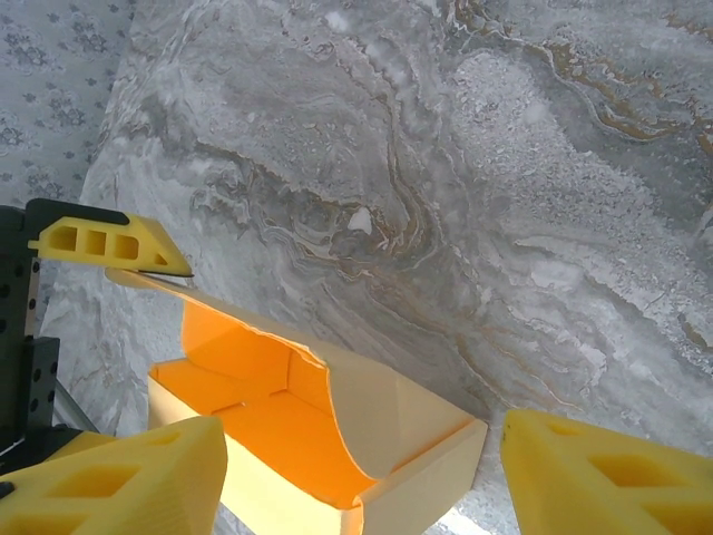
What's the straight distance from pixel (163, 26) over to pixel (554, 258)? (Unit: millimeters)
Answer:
578 mm
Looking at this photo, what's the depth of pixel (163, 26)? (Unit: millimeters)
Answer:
560 mm
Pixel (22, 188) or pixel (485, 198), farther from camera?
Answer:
Pixel (22, 188)
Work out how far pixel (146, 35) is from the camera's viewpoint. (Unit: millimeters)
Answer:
587 mm
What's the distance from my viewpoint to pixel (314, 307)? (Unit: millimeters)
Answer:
316 mm
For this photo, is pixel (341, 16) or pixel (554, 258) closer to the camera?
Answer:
Pixel (554, 258)
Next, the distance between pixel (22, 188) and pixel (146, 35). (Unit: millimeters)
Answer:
279 mm
